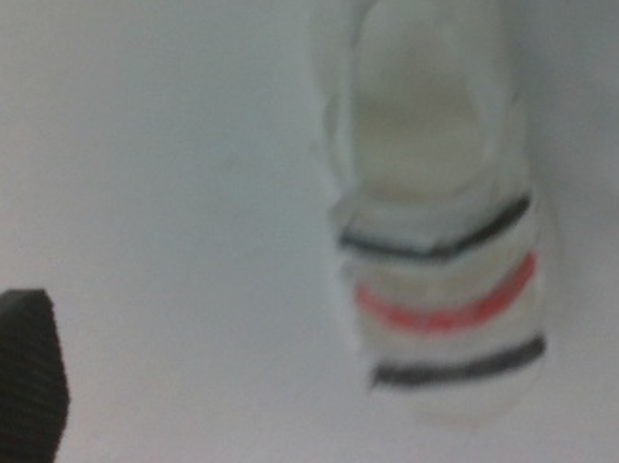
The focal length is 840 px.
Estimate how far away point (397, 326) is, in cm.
18.0
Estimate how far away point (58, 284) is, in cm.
22.4
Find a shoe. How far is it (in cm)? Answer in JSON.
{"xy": [438, 215], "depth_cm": 17.3}
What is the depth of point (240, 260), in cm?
22.1
